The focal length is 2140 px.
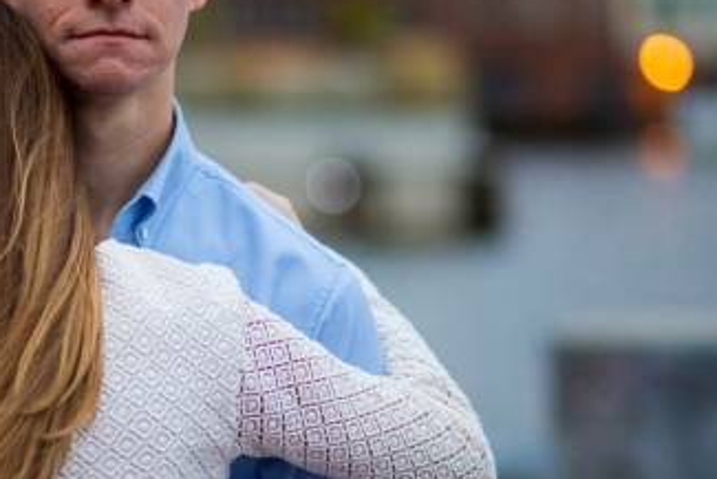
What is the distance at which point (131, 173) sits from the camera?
7.37 feet

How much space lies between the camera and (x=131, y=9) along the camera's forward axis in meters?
2.10

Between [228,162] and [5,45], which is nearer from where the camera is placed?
[5,45]

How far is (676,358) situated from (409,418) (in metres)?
4.97

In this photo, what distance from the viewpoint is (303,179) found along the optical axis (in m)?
61.6

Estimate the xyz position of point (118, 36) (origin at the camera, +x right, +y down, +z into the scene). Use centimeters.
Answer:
(-24, -20, 211)

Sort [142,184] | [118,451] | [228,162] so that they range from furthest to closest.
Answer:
[228,162]
[142,184]
[118,451]

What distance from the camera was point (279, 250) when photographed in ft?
7.33

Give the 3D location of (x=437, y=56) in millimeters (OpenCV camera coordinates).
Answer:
(2459, -5707, 67399)

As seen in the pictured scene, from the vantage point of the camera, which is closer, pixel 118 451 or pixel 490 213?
pixel 118 451

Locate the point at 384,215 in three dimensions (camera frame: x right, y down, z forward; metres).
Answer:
(0.78, -0.72, 64.39)

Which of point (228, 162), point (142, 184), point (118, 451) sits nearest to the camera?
point (118, 451)

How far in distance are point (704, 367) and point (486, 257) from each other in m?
53.6

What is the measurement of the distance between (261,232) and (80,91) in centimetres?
25

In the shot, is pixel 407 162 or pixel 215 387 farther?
pixel 407 162

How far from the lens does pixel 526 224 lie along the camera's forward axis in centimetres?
7504

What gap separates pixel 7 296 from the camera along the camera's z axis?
74.1 inches

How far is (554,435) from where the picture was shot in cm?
730

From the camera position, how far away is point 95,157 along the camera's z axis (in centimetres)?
221

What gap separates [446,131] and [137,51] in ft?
211

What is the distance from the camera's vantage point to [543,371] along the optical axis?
32.2 metres

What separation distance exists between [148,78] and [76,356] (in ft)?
1.28

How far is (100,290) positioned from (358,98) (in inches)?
2468
